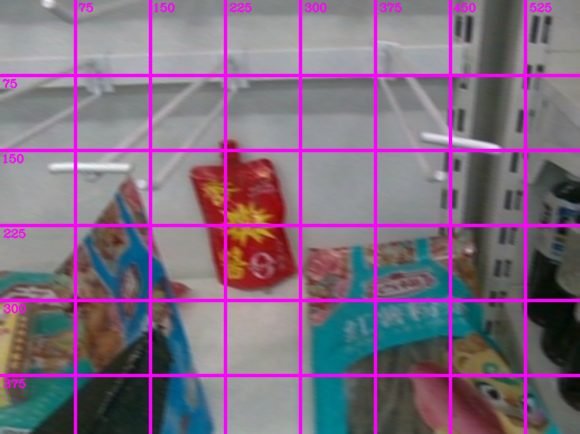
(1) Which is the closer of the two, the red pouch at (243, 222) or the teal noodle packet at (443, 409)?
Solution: The teal noodle packet.
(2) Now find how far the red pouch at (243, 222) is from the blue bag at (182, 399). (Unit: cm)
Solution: 24.5cm.
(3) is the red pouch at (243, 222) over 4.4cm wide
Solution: Yep.
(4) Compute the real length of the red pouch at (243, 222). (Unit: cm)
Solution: 17.7cm.
